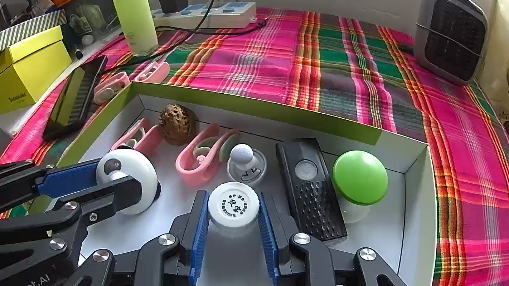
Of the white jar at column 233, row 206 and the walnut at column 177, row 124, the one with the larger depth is the walnut.
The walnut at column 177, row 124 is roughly 30 mm across.
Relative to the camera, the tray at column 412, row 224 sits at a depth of 92 mm.
